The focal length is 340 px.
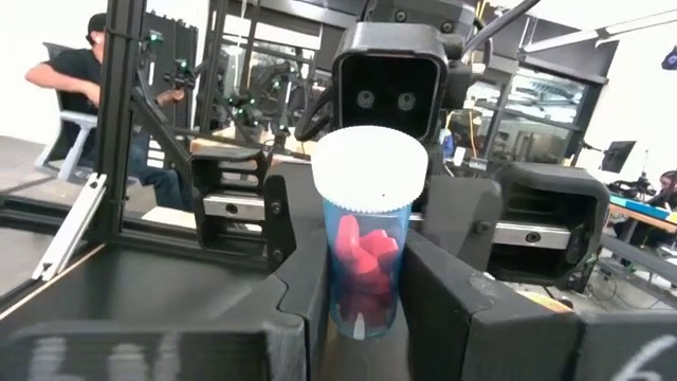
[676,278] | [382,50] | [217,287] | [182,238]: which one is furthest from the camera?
[676,278]

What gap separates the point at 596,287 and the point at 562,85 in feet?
8.994

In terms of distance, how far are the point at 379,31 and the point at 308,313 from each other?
0.433 ft

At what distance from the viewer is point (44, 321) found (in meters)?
0.341

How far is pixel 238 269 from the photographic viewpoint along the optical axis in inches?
20.42

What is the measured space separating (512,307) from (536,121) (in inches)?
205.17

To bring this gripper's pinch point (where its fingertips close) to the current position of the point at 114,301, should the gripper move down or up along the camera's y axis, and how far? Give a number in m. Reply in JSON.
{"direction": "down", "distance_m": 0.112}

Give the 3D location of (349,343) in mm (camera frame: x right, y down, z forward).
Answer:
(16, 187, 411)

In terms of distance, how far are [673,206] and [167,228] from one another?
371.4 centimetres

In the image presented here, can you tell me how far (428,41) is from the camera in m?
0.143

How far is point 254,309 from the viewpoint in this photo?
0.061 m

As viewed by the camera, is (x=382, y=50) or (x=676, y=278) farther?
(x=676, y=278)

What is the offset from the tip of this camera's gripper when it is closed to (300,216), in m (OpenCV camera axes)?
(-0.025, -0.007, 0.029)

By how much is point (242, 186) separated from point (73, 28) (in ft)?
13.215

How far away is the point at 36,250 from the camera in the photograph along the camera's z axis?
1.484ft

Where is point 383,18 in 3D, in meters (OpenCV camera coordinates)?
(0.028, -0.101, 0.205)

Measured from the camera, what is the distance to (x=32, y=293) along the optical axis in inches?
14.69

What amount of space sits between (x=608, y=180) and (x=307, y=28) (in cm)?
351.0

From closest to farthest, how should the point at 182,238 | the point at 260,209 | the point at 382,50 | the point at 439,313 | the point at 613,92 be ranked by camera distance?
1. the point at 439,313
2. the point at 382,50
3. the point at 260,209
4. the point at 182,238
5. the point at 613,92

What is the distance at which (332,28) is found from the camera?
4012 millimetres

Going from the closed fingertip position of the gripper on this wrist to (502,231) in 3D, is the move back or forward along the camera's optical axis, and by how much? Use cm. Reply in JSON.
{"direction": "forward", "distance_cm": 4.6}

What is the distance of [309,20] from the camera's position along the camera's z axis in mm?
3947

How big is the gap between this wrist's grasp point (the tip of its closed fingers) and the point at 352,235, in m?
0.033

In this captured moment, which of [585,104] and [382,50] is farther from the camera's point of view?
[585,104]

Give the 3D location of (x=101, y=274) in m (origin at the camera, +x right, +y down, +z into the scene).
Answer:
(-0.298, 0.111, 0.432)

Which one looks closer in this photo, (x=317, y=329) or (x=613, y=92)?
(x=317, y=329)

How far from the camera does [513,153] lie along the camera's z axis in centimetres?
455.1
